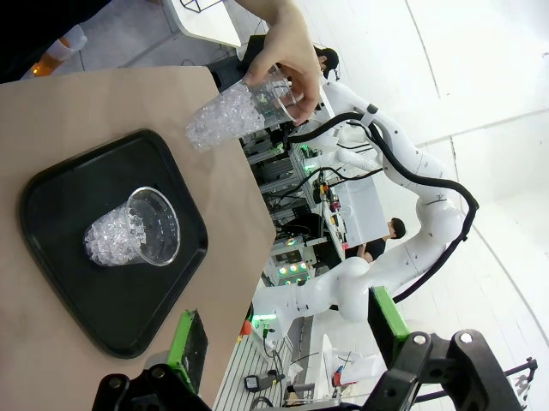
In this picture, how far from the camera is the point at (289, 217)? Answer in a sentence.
In this image, the depth of the point at (289, 217) is roughly 3.241 m.
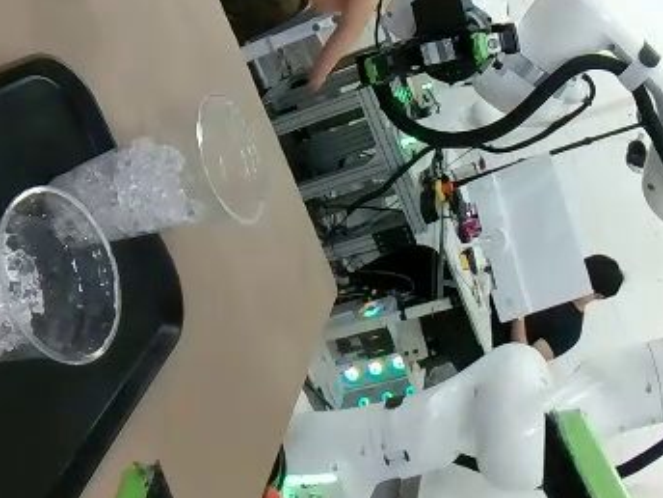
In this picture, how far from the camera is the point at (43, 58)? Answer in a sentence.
In this image, the depth of the point at (43, 58) is roughly 0.501 m.
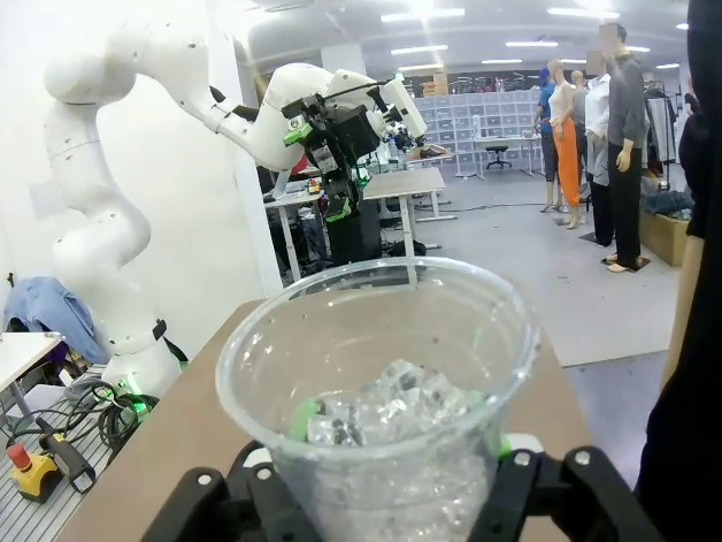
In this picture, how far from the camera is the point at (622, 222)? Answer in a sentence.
In this image, the depth of the point at (622, 222) is roughly 2.635 m.
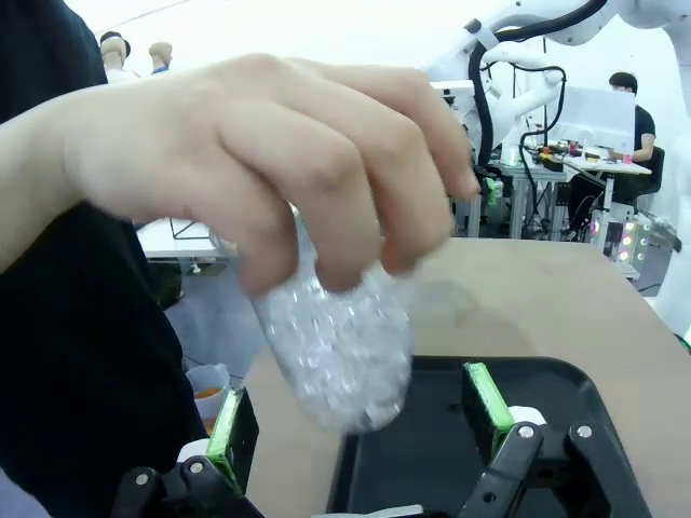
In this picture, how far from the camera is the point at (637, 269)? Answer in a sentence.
In this image, the depth of the point at (637, 269) is roughly 2.477 m.
